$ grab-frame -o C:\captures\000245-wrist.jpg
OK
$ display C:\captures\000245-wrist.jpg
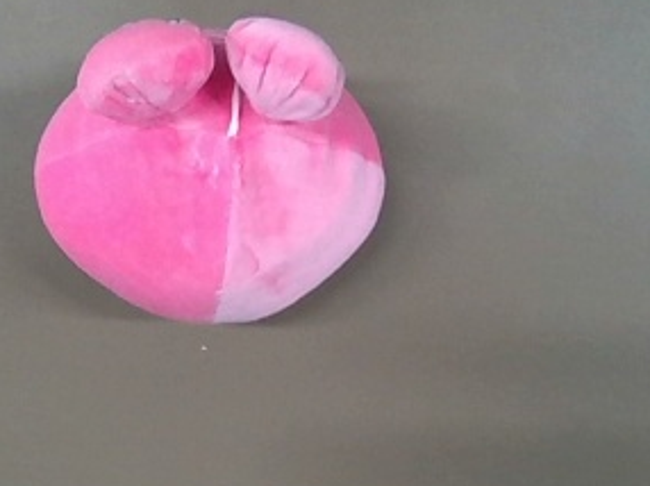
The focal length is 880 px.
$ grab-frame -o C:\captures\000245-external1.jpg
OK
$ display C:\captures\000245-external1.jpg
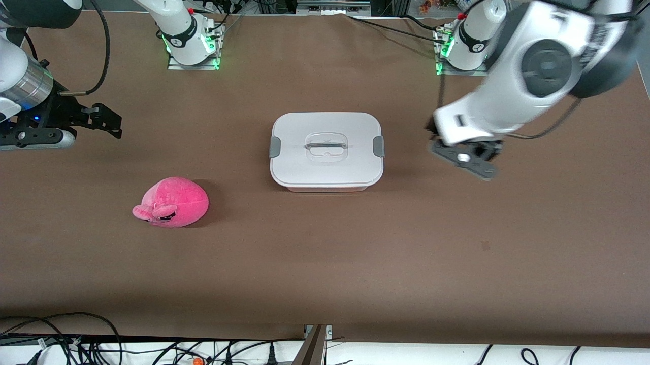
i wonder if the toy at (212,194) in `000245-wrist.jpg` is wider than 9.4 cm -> Yep.
